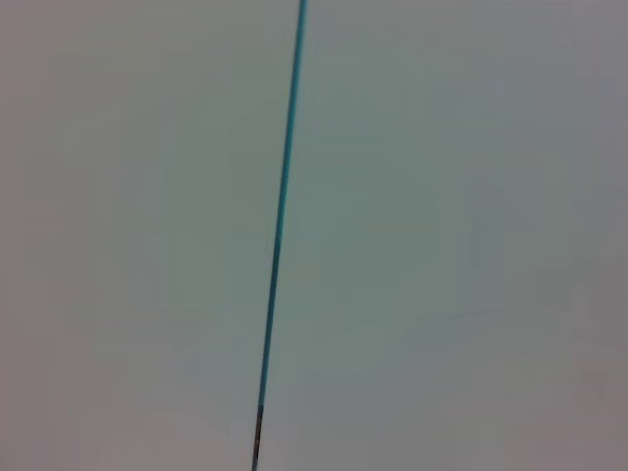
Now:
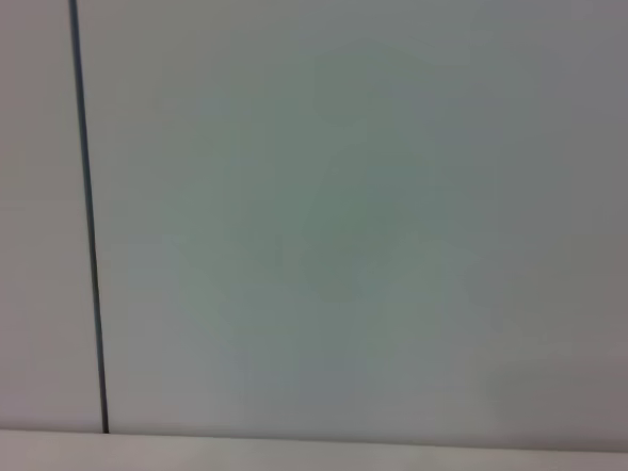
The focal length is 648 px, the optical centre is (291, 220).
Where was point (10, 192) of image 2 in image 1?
[200, 371]
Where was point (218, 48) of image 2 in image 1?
[394, 264]
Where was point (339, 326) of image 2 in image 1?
out of view
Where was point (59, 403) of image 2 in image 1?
out of view
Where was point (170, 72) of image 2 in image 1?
[351, 281]
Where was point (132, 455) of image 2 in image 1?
out of view
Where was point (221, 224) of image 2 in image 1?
[378, 416]
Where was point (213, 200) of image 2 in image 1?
[374, 394]
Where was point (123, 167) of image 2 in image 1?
[298, 357]
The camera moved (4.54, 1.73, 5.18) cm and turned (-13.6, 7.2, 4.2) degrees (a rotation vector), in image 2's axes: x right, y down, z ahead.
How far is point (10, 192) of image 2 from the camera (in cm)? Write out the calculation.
Match in image 1: (200, 371)
Lens distortion: small
With the camera's turn undone = (200, 371) rotated by (13.6, -7.2, -4.2) degrees = (124, 225)
Disparity in x = 124 - 10 = 114 px
Pixels from centre = 124 - 291 = -167 px
Depth = (focal length * move right - pixels from centre * move ahead) / disparity = (648 * 4.54 - (-167) * 5.18) / 114 = (2941.92 - (-865.06)) / 114 = 3806.98 / 114 = 33.4 cm
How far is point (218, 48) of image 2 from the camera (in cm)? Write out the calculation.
Match in image 1: (394, 264)
Lens distortion: small
With the camera's turn undone = (394, 264) rotated by (13.6, -7.2, -4.2) degrees = (309, 105)
Disparity in x = 309 - 218 = 91 px
Pixels from centre = 309 - 291 = 18 px
Depth = (focal length * move right - pixels from centre * move ahead) / disparity = (648 * 4.54 - 18 * 5.18) / 91 = (2941.92 - 93.24) / 91 = 2848.68 / 91 = 31.3 cm
